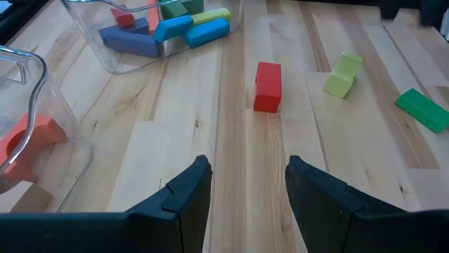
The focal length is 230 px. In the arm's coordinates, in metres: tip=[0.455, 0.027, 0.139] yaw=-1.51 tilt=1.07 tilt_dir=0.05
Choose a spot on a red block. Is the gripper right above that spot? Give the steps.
Red block: pixel (269, 91)
Spot straight below the gripper: (235, 241)
Offset right in the image ≈ 0.041 m
Offset up in the image ≈ 0.154 m
Image right, in the arm's axes = (cos(yaw), sin(yaw)) = (cos(-1.51), sin(-1.51)) = (0.061, -0.998)
Image up, in the arm's axes = (-sin(yaw), cos(yaw)) = (0.998, 0.061)
Move = offset right × image right + offset up × image up = 0.041 × (0.061, -0.998) + 0.154 × (0.998, 0.061) = (0.156, -0.032) m
Goal = tip + move = (0.455, 0.027) + (0.156, -0.032) = (0.611, -0.005) m
Length of the move = √(0.156² + (-0.032)²) = 0.159 m
Lined up (within 0.02 m)? 0.159 ≥ 0.02, so no
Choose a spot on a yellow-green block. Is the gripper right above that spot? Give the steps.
Yellow-green block: pixel (201, 17)
Spot straight below the gripper: (235, 241)
Offset right in the image ≈ -0.050 m
Offset up in the image ≈ 0.317 m
Image right, in the arm's axes = (cos(yaw), sin(yaw)) = (cos(-1.51), sin(-1.51)) = (0.061, -0.998)
Image up, in the arm's axes = (-sin(yaw), cos(yaw)) = (0.998, 0.061)
Move = offset right × image right + offset up × image up = -0.050 × (0.061, -0.998) + 0.317 × (0.998, 0.061) = (0.313, 0.069) m
Goal = tip + move = (0.455, 0.027) + (0.313, 0.069) = (0.768, 0.096) m
Length of the move = √(0.313² + 0.069²) = 0.321 m
Lined up (within 0.02 m)? 0.321 ≥ 0.02, so no
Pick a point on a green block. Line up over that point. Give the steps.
Green block: pixel (414, 102)
Spot straight below the gripper: (235, 241)
Offset right in the image ≈ 0.235 m
Offset up in the image ≈ 0.161 m
Image right, in the arm's axes = (cos(yaw), sin(yaw)) = (cos(-1.51), sin(-1.51)) = (0.061, -0.998)
Image up, in the arm's axes = (-sin(yaw), cos(yaw)) = (0.998, 0.061)
Move = offset right × image right + offset up × image up = 0.235 × (0.061, -0.998) + 0.161 × (0.998, 0.061) = (0.175, -0.225) m
Goal = tip + move = (0.455, 0.027) + (0.175, -0.225) = (0.630, -0.198) m
Length of the move = √(0.175² + (-0.225)²) = 0.285 m
Lined up already (within 0.02 m)? 0.285 ≥ 0.02, so no
